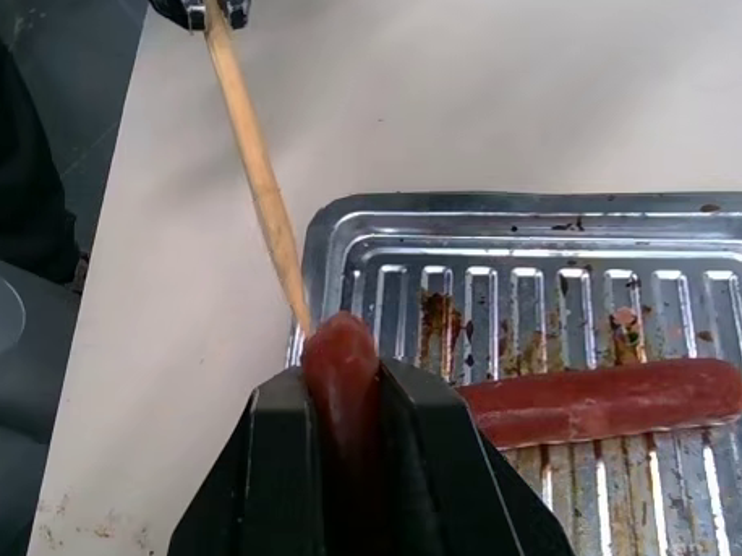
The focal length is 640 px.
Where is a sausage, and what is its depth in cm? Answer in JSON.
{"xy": [558, 407], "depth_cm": 15.4}
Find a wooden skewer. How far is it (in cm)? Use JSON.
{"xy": [274, 218], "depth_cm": 13.5}
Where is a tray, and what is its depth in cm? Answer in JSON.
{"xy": [705, 532], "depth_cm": 15.0}
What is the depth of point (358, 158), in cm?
22.0
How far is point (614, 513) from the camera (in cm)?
15.4
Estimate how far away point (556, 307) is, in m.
0.180
